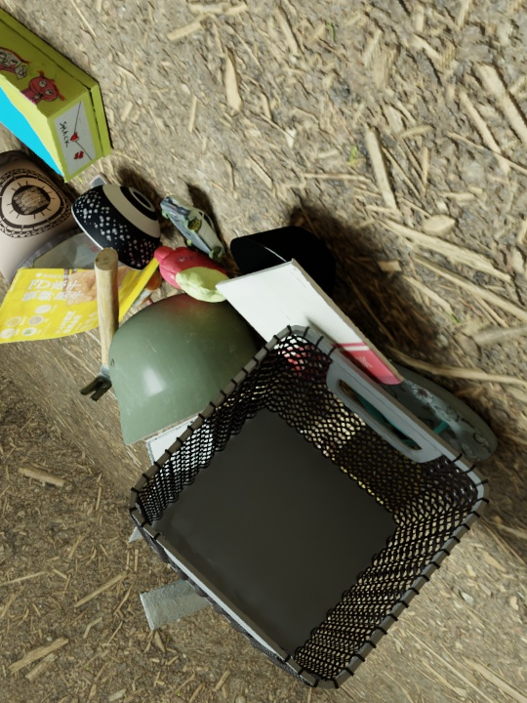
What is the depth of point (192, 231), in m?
1.01
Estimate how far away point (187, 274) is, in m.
1.06
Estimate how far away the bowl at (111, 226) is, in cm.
112.2
